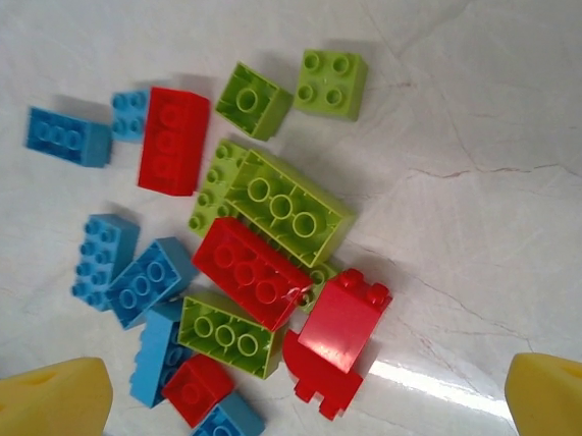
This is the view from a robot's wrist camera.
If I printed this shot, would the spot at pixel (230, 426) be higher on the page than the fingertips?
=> no
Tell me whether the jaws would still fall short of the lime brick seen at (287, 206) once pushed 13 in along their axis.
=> no
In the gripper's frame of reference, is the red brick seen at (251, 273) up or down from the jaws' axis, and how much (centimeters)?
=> down by 5.0 cm
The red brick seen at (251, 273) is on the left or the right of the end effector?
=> left
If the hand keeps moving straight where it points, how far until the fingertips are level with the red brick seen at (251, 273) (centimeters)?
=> 12.1 cm
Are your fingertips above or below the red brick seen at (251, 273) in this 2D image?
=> below
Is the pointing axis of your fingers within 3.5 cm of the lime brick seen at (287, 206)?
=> yes
